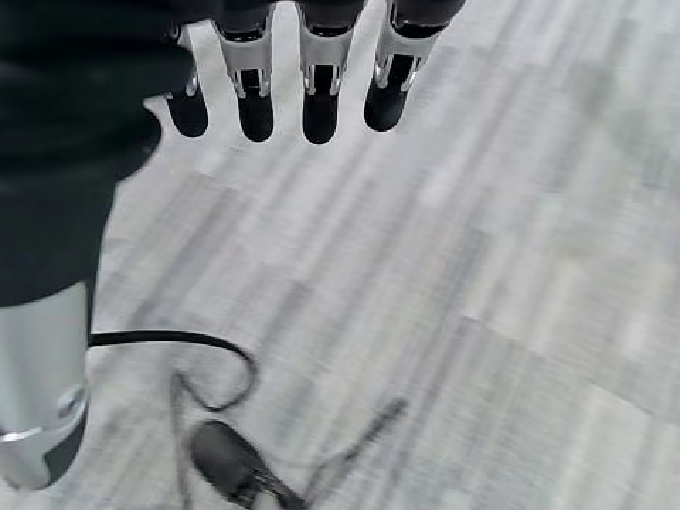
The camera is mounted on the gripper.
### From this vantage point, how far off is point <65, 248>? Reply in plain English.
Point <65, 248> is at a depth of 5.9 cm.

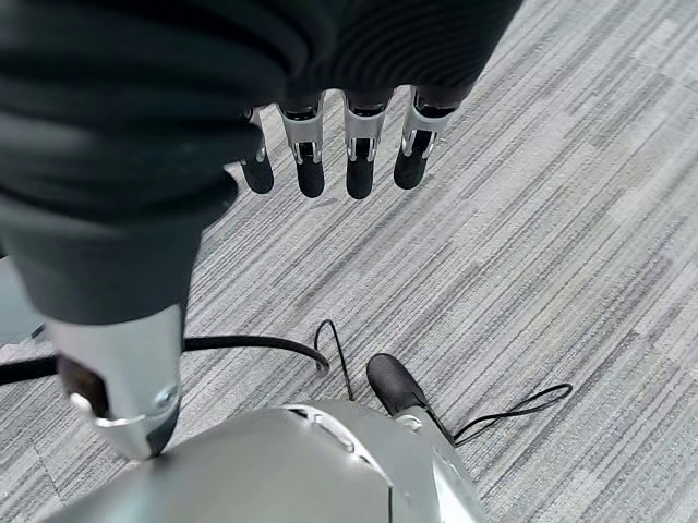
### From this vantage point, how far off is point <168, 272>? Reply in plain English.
Point <168, 272> is at a depth of 6.4 cm.

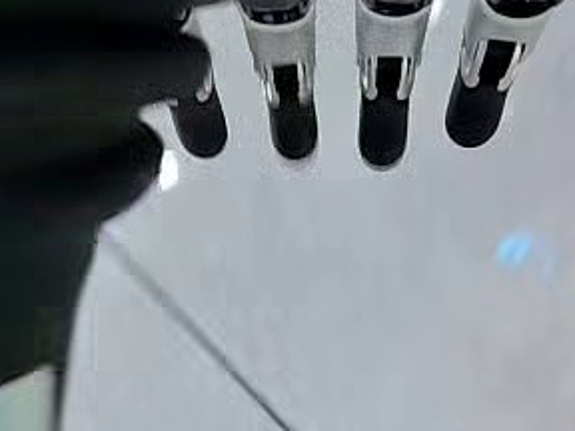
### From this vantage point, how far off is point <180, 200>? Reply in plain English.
Point <180, 200> is at a depth of 81.2 cm.

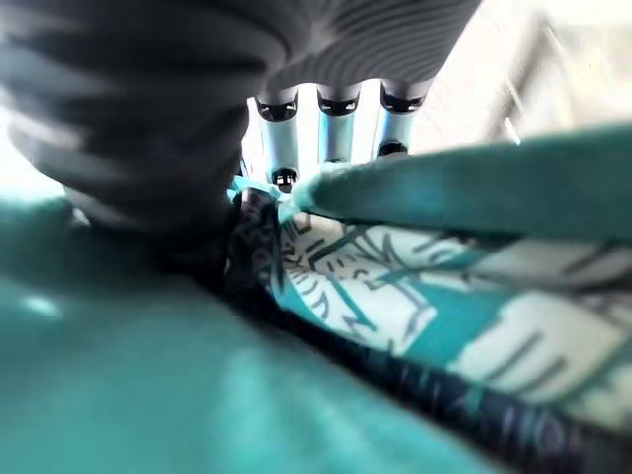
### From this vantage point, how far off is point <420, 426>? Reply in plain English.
Point <420, 426> is at a depth of 7.4 cm.

